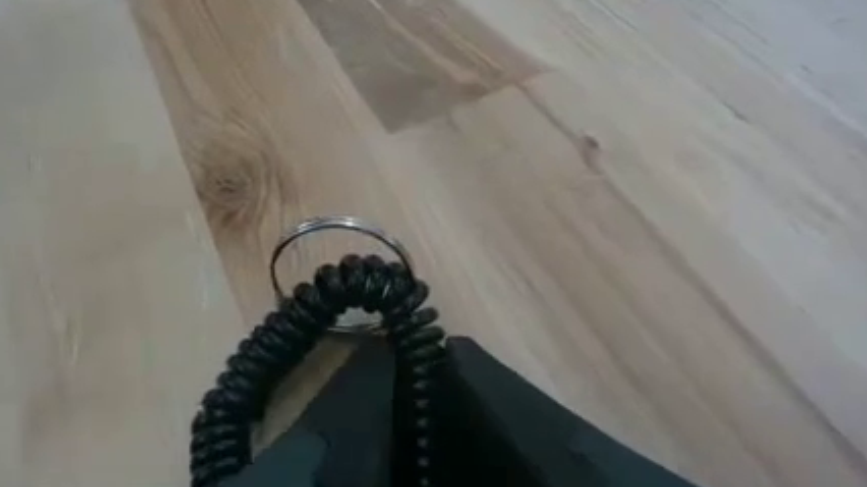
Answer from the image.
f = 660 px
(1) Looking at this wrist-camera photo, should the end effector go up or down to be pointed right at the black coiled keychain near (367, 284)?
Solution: Up.
